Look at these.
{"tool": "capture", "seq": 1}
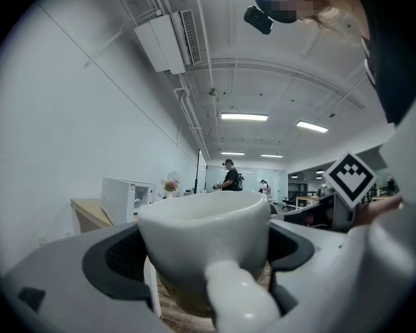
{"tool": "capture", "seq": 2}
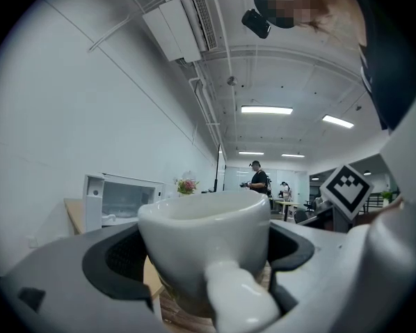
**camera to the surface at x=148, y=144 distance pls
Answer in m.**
around 1.38 m

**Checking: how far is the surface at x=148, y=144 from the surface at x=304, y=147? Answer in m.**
around 7.17 m

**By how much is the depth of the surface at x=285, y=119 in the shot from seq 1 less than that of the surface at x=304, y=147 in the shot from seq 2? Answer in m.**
1.20 m

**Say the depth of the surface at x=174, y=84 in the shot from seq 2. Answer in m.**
around 1.83 m

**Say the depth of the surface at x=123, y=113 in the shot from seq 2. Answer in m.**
around 0.94 m

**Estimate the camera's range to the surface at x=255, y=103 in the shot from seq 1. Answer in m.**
around 2.99 m

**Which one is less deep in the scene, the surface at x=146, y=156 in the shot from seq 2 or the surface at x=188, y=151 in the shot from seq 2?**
the surface at x=146, y=156 in the shot from seq 2

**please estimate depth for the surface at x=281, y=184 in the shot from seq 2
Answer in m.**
around 4.77 m

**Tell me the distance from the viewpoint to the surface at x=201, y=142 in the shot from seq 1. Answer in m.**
around 4.18 m

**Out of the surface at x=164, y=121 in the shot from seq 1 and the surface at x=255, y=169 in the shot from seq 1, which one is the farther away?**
the surface at x=255, y=169 in the shot from seq 1

